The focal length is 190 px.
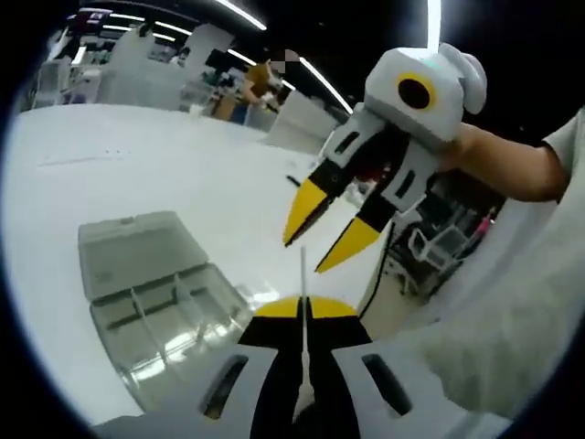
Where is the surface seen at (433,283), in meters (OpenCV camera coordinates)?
(2.139, 1.119, 2.441)

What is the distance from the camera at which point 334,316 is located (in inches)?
3.26

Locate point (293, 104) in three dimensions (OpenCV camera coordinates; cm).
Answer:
(-4.1, -67.1, 107.2)

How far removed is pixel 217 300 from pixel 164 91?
1165 millimetres

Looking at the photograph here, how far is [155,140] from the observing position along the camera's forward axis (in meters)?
0.448

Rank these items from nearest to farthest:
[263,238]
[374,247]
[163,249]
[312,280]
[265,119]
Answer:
[163,249]
[312,280]
[263,238]
[374,247]
[265,119]

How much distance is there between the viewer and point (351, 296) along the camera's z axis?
0.359 metres

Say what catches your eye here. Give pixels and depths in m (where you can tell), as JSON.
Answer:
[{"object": "divider", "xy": [303, 329]}, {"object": "white tabletop", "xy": [164, 165], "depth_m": 0.382}]

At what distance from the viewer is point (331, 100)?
13.388 feet

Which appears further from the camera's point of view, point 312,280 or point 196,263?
point 312,280

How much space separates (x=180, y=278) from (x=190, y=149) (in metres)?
0.494

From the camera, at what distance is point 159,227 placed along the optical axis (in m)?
0.232

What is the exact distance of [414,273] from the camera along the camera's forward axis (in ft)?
8.645

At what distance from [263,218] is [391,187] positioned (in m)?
0.347

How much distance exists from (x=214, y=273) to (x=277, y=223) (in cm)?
25.4

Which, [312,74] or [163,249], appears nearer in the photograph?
[163,249]

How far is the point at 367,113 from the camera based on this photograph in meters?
0.140

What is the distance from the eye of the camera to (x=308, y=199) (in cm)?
13.8
